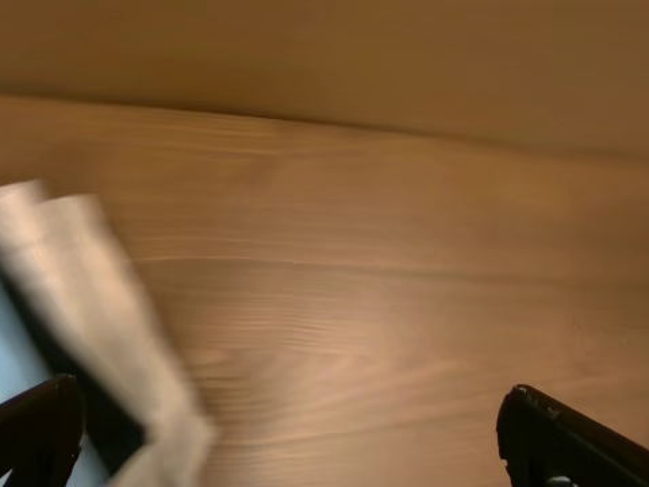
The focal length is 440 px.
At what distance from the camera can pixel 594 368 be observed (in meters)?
0.473

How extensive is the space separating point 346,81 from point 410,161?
0.124 m

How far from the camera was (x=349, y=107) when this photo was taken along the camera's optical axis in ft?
1.569

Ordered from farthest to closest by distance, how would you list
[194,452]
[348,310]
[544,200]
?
[544,200]
[348,310]
[194,452]

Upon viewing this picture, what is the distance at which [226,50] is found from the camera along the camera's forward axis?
0.398 m

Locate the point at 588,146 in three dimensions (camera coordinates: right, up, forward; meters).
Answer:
(0.315, 0.116, 0.543)

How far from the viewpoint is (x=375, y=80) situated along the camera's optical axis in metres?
0.435

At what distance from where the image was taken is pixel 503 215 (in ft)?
1.674

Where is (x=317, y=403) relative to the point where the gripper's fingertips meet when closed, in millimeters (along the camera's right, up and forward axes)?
(0, -115, 312)

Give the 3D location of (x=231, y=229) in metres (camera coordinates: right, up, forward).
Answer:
(-0.095, 0.014, 0.444)

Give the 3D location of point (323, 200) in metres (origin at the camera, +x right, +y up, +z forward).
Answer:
(-0.002, 0.046, 0.473)

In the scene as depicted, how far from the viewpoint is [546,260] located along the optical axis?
503 millimetres

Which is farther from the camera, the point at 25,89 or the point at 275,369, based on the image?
the point at 25,89

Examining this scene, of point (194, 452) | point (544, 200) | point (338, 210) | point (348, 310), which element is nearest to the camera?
point (194, 452)

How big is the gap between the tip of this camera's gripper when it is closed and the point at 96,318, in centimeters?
30.3

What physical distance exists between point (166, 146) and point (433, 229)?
30.0cm

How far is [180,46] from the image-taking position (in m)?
0.394

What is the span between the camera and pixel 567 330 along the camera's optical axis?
1.575 ft

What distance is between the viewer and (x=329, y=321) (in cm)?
43.4

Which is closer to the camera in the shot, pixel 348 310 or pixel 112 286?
pixel 112 286

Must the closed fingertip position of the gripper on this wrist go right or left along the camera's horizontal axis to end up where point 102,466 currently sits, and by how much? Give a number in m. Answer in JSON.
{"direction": "left", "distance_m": 0.136}

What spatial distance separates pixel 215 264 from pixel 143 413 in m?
0.151

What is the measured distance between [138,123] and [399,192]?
0.964 ft

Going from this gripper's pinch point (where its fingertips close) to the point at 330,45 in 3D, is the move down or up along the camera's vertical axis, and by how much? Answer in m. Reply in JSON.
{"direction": "up", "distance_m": 0.210}

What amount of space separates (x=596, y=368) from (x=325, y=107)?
1.302ft

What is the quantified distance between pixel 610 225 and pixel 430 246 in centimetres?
22.9

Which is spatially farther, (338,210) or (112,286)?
(338,210)
